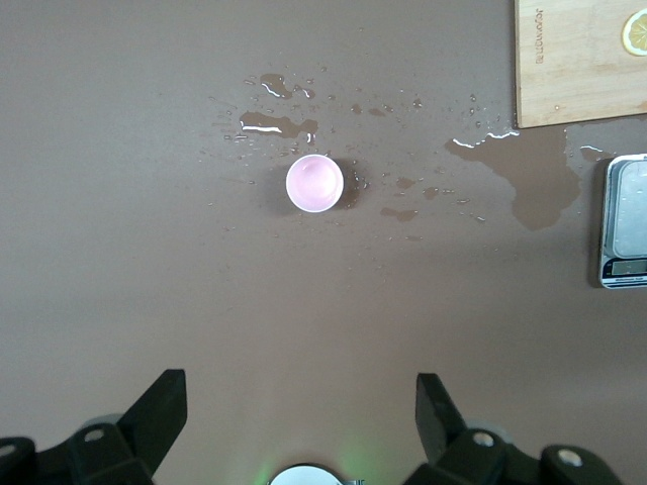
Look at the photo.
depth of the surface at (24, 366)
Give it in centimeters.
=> Roughly 68.5 cm from the viewpoint.
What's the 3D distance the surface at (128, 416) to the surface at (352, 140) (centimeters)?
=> Just about 52.5 cm.
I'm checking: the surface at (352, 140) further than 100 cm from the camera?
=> no
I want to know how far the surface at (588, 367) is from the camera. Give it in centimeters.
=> It's roughly 65.4 cm from the lens.
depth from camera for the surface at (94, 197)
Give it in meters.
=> The depth is 0.617 m.
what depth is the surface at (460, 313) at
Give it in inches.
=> Looks like 25.2 in.
